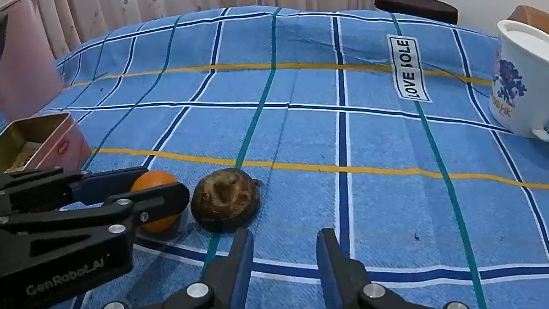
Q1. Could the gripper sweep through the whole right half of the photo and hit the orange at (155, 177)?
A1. No.

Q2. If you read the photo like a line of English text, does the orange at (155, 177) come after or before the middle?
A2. Before.

